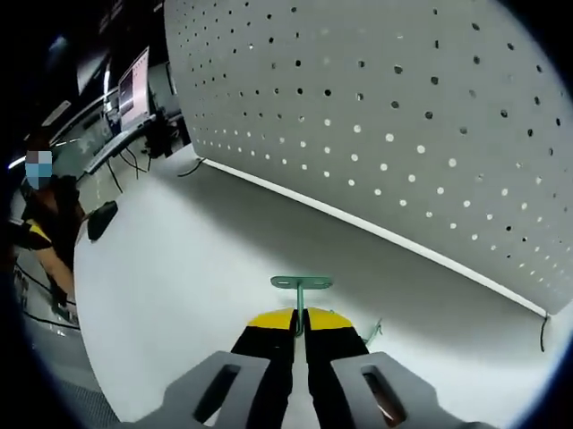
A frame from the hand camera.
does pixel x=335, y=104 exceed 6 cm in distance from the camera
yes
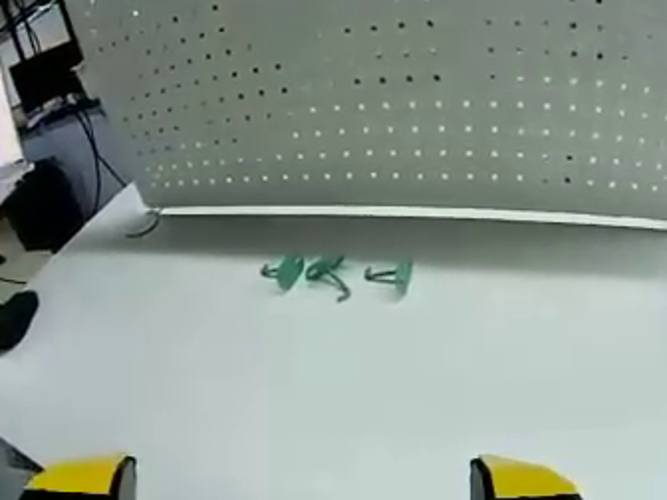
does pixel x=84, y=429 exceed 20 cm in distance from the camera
yes
